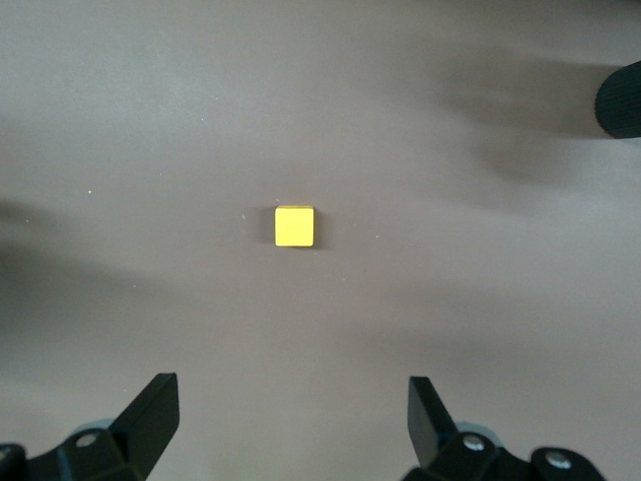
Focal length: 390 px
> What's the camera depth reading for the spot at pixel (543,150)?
Around 54.5 cm.
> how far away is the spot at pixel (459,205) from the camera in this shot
Around 55.9 cm.
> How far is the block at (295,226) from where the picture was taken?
Around 51.5 cm.
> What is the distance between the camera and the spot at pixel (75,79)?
Around 52.9 cm.
